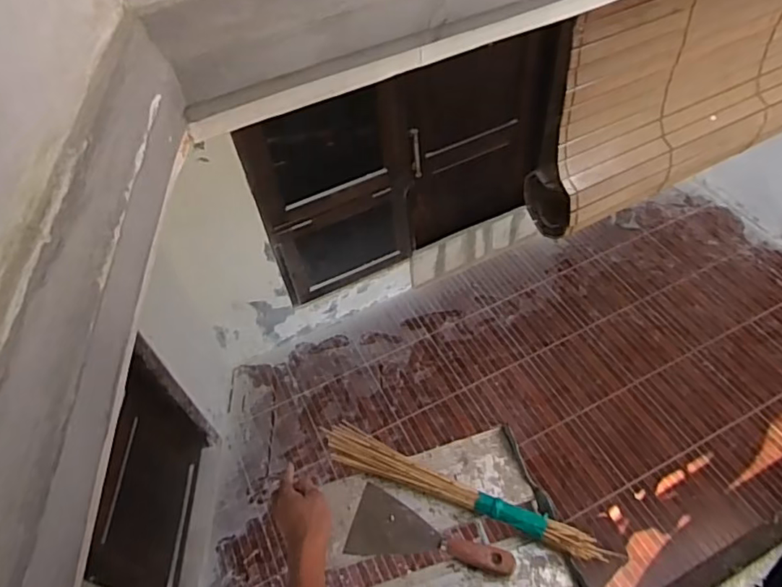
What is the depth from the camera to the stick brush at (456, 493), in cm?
68.7
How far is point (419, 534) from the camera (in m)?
0.663
